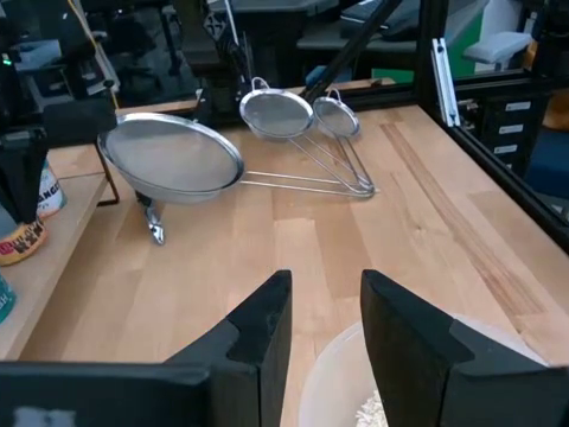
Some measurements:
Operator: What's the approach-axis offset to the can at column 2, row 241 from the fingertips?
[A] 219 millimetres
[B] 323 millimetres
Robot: [A]
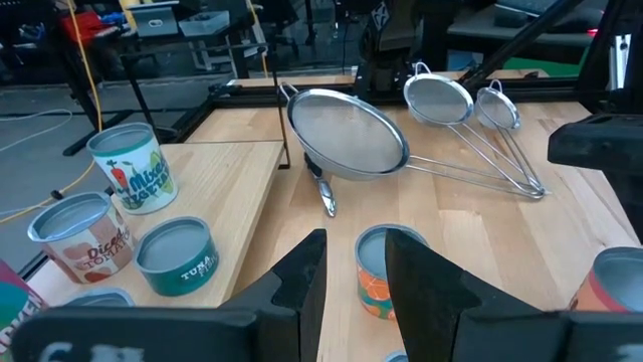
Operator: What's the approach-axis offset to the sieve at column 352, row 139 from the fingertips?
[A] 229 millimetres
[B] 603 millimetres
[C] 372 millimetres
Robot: [C]
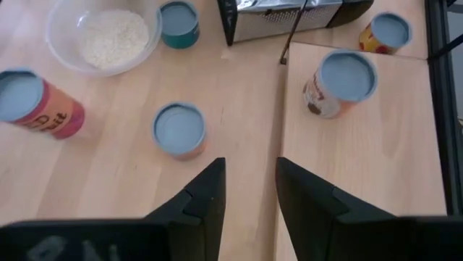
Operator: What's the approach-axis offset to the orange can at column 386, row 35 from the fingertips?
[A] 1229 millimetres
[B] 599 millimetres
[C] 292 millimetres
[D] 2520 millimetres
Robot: [C]
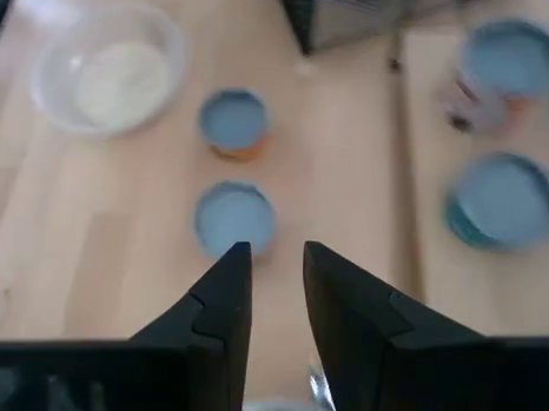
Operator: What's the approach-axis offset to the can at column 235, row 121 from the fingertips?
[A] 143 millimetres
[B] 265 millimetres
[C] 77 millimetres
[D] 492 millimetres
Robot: [B]
